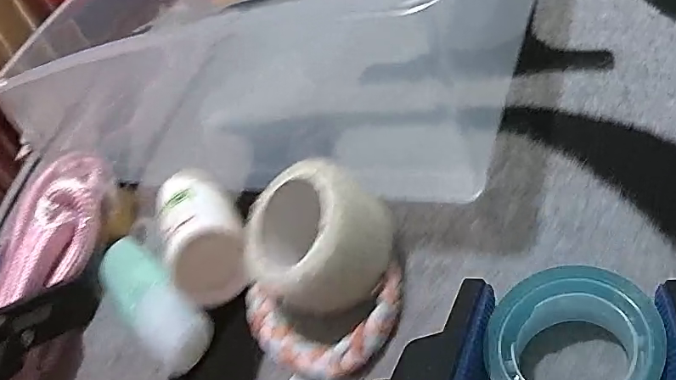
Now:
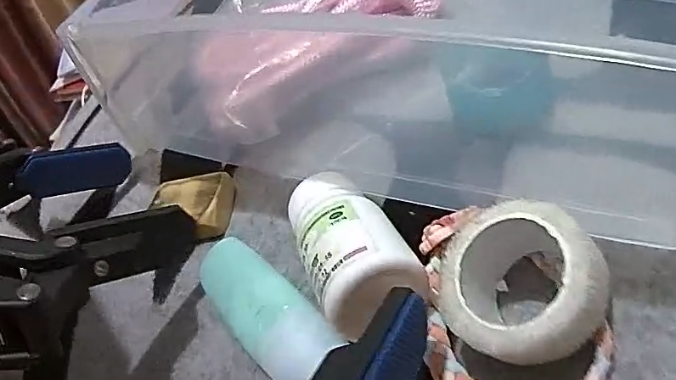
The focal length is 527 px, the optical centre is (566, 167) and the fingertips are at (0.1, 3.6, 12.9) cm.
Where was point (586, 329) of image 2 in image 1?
[359, 272]
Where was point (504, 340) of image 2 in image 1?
[279, 285]
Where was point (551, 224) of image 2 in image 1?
[321, 176]
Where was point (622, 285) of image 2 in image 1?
[420, 238]
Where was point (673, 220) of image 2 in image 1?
[466, 172]
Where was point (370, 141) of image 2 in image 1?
[231, 142]
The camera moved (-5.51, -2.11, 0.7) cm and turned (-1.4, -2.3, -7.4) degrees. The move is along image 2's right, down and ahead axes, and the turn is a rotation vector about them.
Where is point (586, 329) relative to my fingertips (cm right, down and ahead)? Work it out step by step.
Same point in image 1: (359, 272)
Lens distortion: too large to triangulate
Depth: about 11.4 cm
Right of the camera = (x - centre x) * depth / focal length = (586 - 566) * 11.4 / 527 = 0.4 cm
Down from the camera = (y - centre y) * depth / focal length = (329 - 167) * 11.4 / 527 = 3.5 cm
Offset = (right, down, depth) - fingertips = (0.4, 3.5, 11.4) - (0.1, 3.6, 12.9) = (0.3, -0.1, -1.5) cm
If I closed now, would that point be between the fingertips? yes
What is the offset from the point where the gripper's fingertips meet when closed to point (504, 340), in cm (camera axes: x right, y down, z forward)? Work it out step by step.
Same point in image 1: (279, 285)
Lens distortion: too large to triangulate
Depth: about 11.1 cm
Right of the camera: about -1.4 cm
Down from the camera: about 3.8 cm
Offset = (right, down, depth) - fingertips = (-1.4, 3.8, 11.1) - (0.1, 3.6, 12.9) = (-1.5, 0.2, -1.8) cm
If I closed now, would that point be between the fingertips? yes
